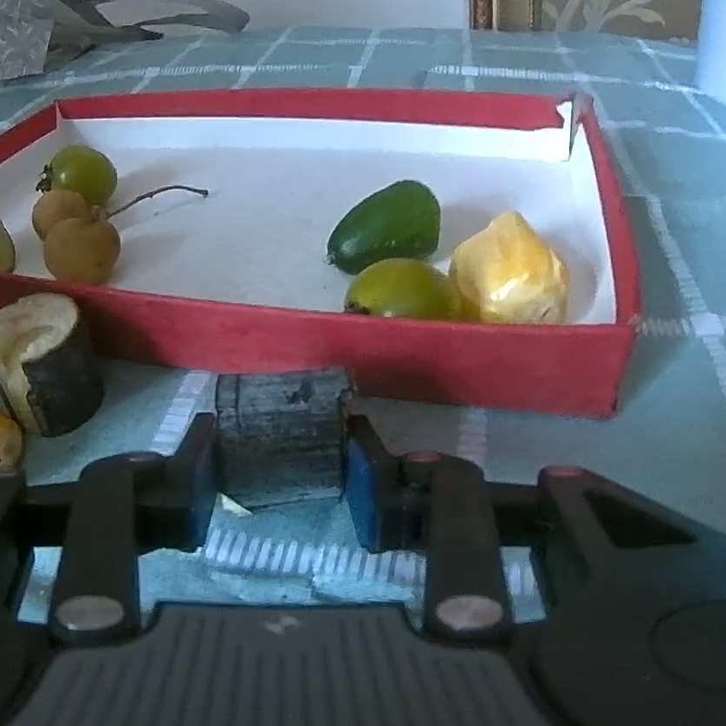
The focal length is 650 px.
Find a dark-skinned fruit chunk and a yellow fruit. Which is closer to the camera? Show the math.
Dark-skinned fruit chunk: at (281, 435), depth ≈ 12.8 cm
Yellow fruit: at (510, 270), depth ≈ 19.6 cm
Comparison: 12.8 < 19.6
Answer: dark-skinned fruit chunk
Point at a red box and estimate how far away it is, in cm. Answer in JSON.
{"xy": [211, 340], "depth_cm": 19.6}
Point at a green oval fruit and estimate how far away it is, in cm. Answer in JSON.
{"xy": [385, 227], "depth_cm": 23.4}
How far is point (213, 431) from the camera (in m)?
0.125
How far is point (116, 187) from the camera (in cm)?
31.6
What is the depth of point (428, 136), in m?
0.332
